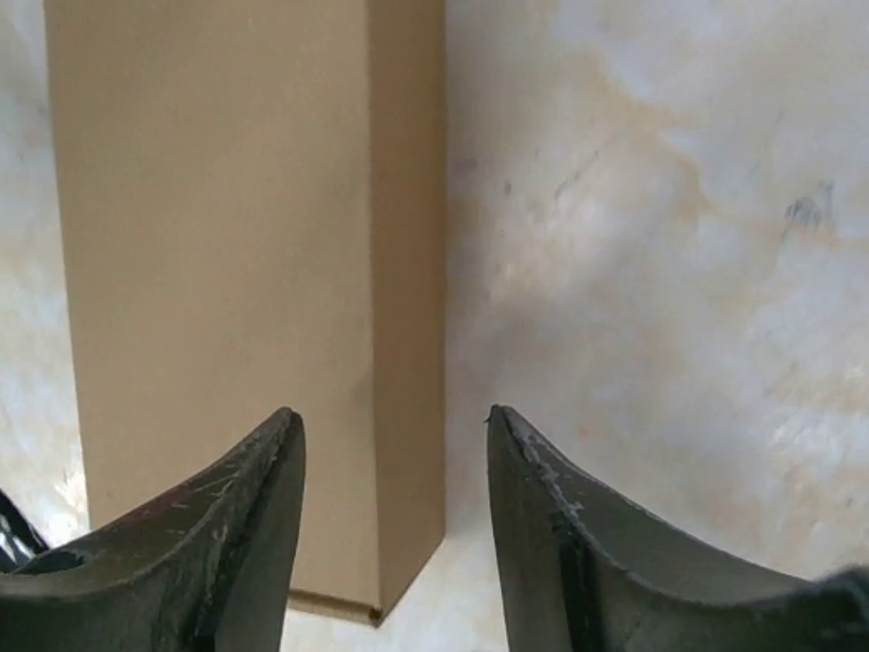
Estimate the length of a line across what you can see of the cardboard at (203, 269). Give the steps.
Physical span: about 10.0 cm
Edge pixels: (67, 269), (443, 269)
Apparent span = 443 - 67 = 376 px
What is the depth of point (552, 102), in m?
0.191
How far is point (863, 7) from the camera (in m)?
0.163
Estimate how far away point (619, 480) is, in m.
0.199
